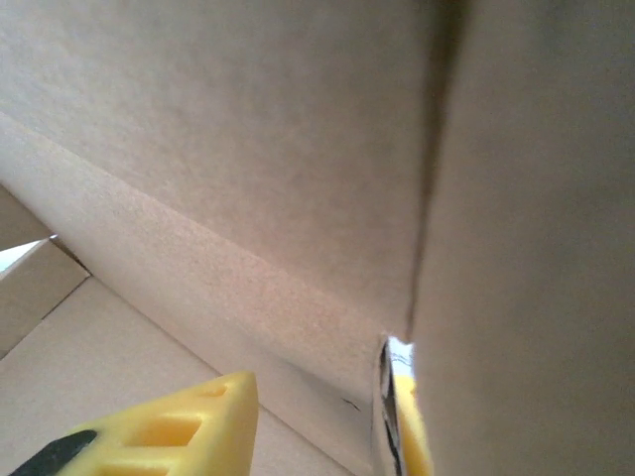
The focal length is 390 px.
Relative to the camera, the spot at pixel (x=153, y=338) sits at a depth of 11 inches.
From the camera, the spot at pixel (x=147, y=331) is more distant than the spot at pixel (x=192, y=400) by 9 inches.
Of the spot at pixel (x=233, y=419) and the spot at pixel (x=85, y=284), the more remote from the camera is the spot at pixel (x=85, y=284).
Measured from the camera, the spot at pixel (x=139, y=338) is 12 inches away.
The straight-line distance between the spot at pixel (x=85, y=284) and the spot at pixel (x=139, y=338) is 3 inches.
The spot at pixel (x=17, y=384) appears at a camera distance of 11 inches.
